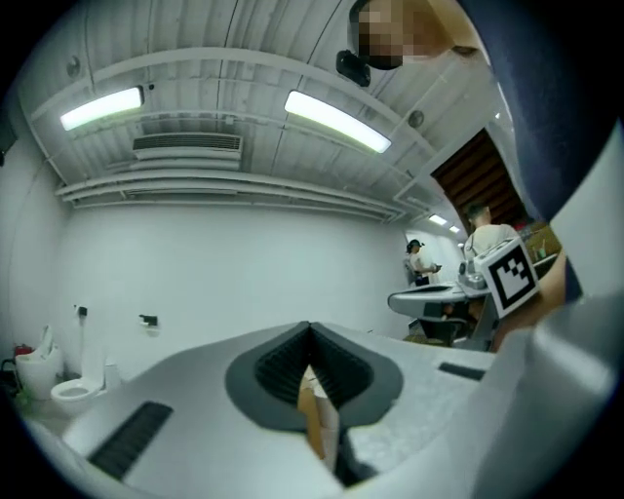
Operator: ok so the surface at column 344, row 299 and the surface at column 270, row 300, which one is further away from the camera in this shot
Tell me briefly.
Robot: The surface at column 344, row 299, it's more distant.
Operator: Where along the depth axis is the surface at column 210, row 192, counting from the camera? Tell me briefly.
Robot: Somewhere near 1.64 meters.
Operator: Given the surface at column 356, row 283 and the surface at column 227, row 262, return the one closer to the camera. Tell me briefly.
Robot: The surface at column 227, row 262 is nearer.
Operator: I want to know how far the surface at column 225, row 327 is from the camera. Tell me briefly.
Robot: Maybe 1.23 meters.
